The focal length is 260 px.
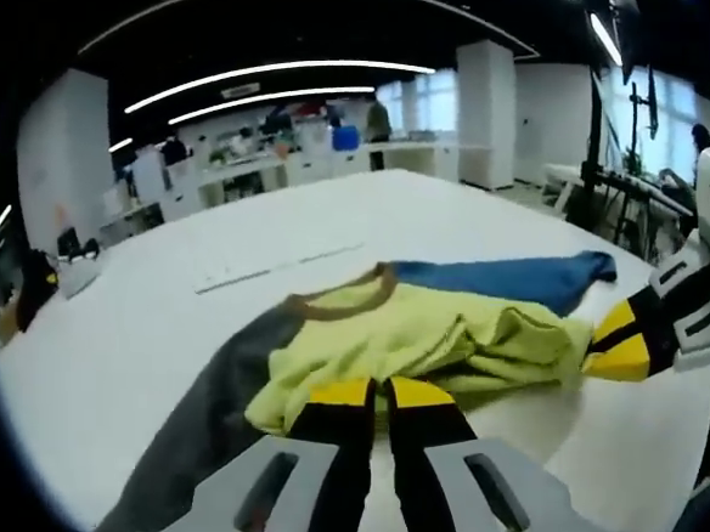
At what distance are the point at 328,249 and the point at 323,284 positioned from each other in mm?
100

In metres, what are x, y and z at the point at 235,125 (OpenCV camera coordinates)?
(-2.675, -3.032, 4.584)

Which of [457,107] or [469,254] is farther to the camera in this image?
[457,107]

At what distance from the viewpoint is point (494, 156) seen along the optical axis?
10.868ft

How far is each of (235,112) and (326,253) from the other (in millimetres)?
5829

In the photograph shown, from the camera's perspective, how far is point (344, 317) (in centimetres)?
26.7

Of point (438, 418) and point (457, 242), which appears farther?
point (457, 242)

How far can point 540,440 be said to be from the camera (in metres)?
0.12

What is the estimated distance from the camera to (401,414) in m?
0.08

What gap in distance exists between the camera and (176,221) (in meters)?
0.78

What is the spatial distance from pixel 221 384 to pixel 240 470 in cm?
18.3

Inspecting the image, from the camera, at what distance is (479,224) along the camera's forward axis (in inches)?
18.41

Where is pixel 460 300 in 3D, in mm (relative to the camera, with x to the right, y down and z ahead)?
(116, 38, 267)

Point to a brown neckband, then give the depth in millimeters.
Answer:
(338, 301), 289 millimeters

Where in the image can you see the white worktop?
(137, 335)

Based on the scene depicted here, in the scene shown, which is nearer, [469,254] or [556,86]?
[469,254]

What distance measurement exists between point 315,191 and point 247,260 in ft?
1.53

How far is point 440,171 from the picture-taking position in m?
2.88

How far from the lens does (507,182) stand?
3.58m
